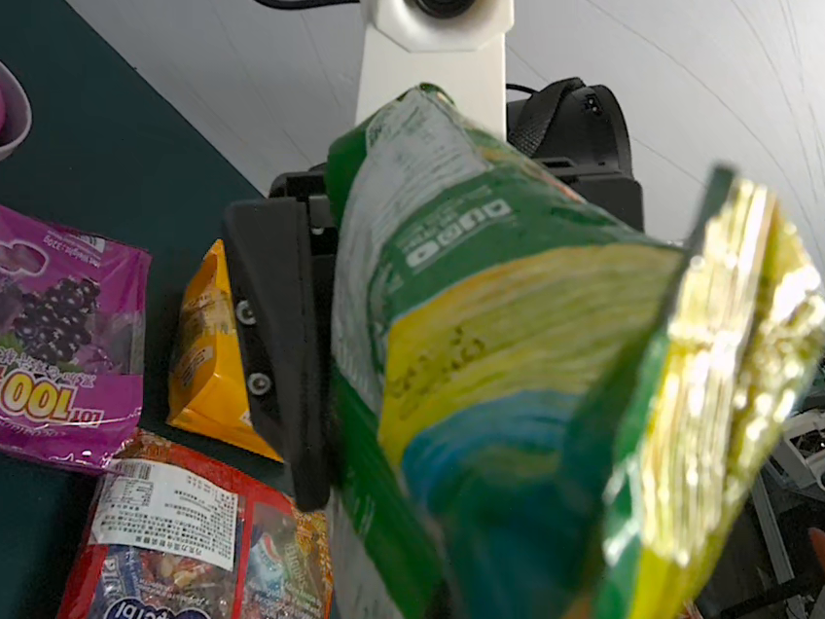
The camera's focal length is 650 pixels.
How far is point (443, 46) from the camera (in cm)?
17.1
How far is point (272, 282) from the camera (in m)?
0.167
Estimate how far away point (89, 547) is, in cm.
41.6
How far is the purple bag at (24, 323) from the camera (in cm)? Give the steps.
True span ≈ 15.1 cm
Edge pixels: (0, 450), (44, 224)
Span in pixels = √((44 - 0)² + (450 - 224)²) = 230 px
Depth = focal length · true span / span in pixels = 650 · 15.1 / 230 = 42.7 cm
